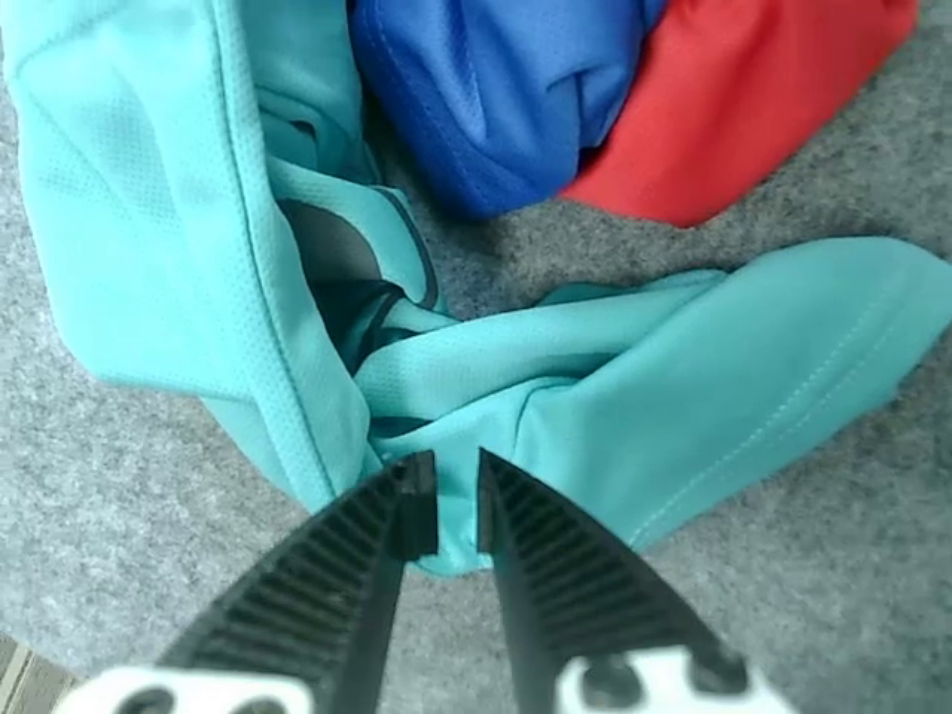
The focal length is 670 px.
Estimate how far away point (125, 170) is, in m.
0.146
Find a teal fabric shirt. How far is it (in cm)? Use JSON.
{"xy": [229, 261], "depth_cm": 12.7}
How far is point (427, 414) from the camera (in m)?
0.165
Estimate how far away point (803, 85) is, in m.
0.141
